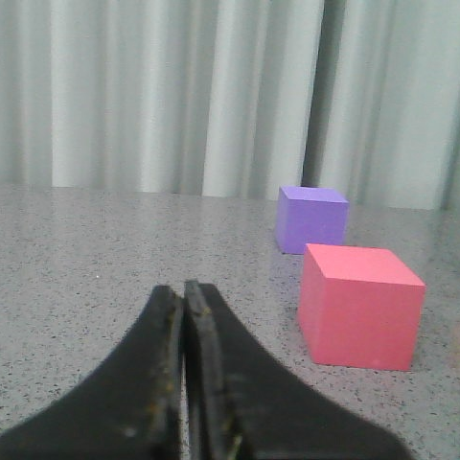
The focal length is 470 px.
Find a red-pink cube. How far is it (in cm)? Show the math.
Position in the image: (360, 296)
Edges: (300, 301), (420, 312)
Size in pixels = √((420 - 300)² + (312 - 301)²) = 121 px
Actual size ≈ 7.9 cm
Distance = focal length × actual size / size in pixels = 470 × 7.9 / 121 = 30.7 cm
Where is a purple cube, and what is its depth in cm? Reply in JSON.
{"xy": [311, 215], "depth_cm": 47.7}
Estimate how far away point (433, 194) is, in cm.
70.8
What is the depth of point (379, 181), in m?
0.739
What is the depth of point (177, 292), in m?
0.386
